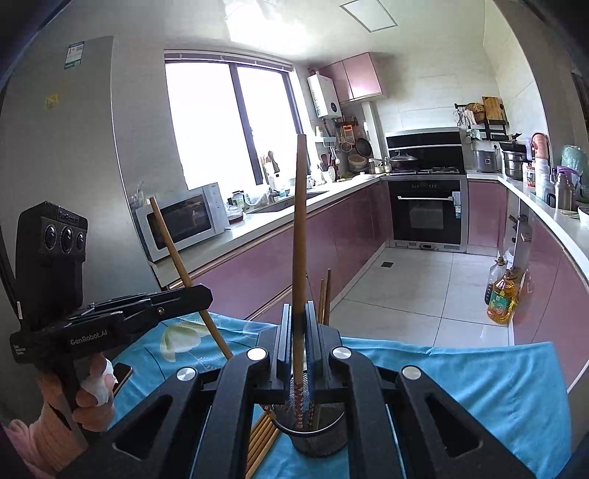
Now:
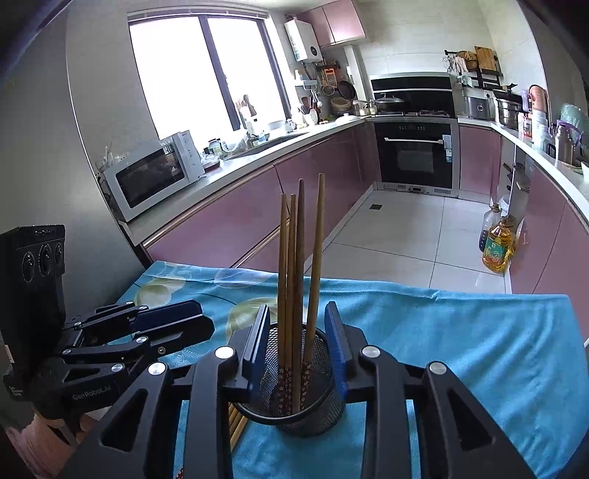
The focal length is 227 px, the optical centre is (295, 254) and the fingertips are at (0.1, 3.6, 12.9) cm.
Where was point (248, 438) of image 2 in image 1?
[272, 457]
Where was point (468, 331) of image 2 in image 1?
[455, 378]
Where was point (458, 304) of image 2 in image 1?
[448, 357]
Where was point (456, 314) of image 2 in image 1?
[445, 365]
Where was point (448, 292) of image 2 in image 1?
[440, 348]
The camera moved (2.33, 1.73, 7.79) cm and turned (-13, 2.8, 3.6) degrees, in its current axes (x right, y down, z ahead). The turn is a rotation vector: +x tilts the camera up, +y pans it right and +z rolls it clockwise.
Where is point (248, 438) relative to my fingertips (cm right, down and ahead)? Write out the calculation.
Match in image 1: (272, 457)
Lens distortion: too large to triangulate
Estimated depth ≈ 18.2 cm
Right of the camera ≈ -5.1 cm
Down from the camera ≈ 19.9 cm
From the fingertips = (right, down, depth) − fingertips = (-5.1, 19.9, 18.2) − (0.1, 3.6, 12.9) = (-5.2, 16.3, 5.3) cm
If I closed now, would that point be between the fingertips? no
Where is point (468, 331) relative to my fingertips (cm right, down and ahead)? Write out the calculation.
Match in image 1: (455, 378)
Lens distortion: too large to triangulate
Estimated depth ≈ 20.6 cm
Right of the camera ≈ 21.1 cm
Down from the camera ≈ 9.3 cm
From the fingertips = (right, down, depth) − fingertips = (21.1, 9.3, 20.6) − (0.1, 3.6, 12.9) = (21.0, 5.7, 7.7) cm
If I closed now, would that point be between the fingertips? no
